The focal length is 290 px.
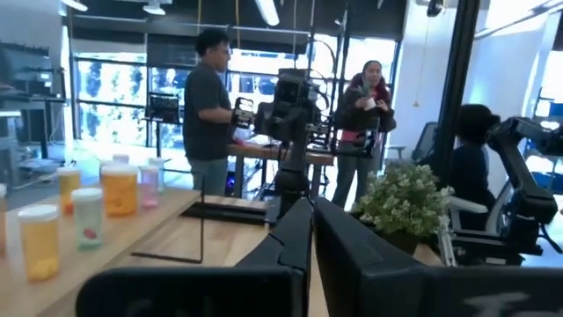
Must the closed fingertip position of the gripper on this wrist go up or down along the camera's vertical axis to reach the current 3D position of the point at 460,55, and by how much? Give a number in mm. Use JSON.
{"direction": "up", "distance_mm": 266}

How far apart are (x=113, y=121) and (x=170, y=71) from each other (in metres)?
1.18

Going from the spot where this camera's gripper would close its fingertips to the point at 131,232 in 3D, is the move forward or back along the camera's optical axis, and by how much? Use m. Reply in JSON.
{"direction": "forward", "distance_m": 0.240}

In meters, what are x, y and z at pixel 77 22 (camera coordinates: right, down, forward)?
(-3.068, -2.060, 4.182)

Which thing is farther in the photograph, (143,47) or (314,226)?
(143,47)

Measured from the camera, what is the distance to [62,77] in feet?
12.51

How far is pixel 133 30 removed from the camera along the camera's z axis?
4.21 metres

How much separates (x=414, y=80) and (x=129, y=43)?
428.8 cm

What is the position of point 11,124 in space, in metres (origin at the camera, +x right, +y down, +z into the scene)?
(-3.028, -0.407, 3.133)

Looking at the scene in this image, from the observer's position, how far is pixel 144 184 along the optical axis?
1.389 ft

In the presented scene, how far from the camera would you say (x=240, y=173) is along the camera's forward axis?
7.315 ft

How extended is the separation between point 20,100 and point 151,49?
174.5 cm

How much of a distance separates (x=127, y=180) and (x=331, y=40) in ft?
13.88

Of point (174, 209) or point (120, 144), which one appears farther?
point (120, 144)

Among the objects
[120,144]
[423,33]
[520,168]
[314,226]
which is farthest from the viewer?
[120,144]

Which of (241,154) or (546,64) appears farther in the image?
(546,64)

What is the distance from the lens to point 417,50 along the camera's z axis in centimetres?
411.5

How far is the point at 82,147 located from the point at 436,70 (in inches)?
213.90

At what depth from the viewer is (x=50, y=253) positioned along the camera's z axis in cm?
25.0

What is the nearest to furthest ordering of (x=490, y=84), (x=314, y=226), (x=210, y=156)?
(x=314, y=226)
(x=210, y=156)
(x=490, y=84)

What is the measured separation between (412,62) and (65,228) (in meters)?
4.62

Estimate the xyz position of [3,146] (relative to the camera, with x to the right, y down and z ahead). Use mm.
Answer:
(-2955, -154, 2972)

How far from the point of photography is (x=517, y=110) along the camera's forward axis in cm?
349.5

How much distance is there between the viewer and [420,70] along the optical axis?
13.601ft

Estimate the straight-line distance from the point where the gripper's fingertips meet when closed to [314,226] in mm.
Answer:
20

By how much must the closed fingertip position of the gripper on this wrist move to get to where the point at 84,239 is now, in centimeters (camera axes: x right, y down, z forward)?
(-22.1, 6.4, 18.7)

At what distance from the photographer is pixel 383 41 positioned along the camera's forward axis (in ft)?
13.65
